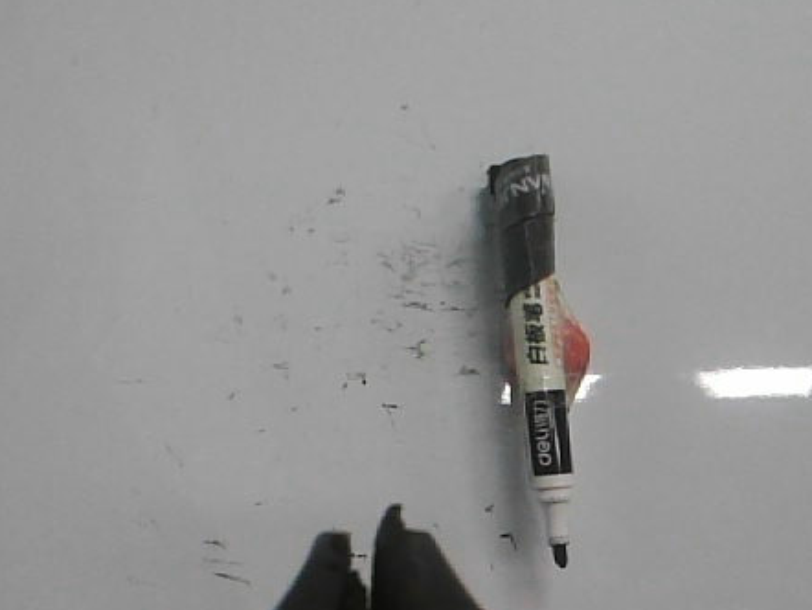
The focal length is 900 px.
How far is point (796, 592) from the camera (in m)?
0.31
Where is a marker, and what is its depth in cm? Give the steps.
Position in the image: (520, 182)
Endpoints: (522, 159), (571, 492)
Size in pixels = sqrt((571 - 522)^2 + (492 - 159)^2) = 337 px
Actual size ≈ 11.2 cm
Distance = focal length * actual size / size in pixels = 900 * 11.2 / 337 = 29.9 cm
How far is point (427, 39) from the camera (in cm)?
33.6
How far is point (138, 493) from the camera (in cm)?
33.0
